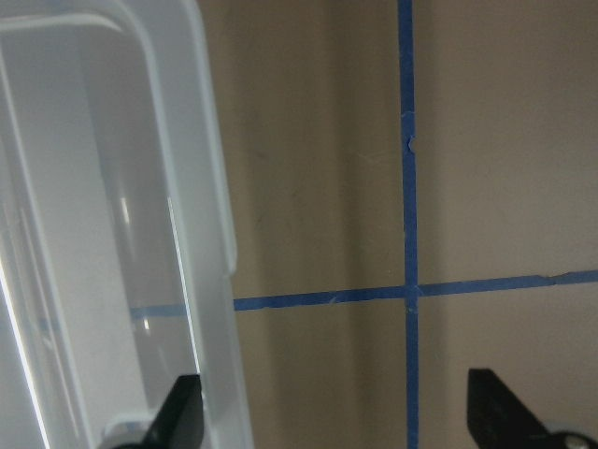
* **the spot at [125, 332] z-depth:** 0.341 meters
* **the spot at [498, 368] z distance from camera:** 0.361 meters
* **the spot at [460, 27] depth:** 0.302 meters
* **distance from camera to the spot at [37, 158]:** 0.309 meters
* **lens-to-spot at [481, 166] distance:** 0.324 meters
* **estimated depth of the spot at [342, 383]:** 0.359 meters
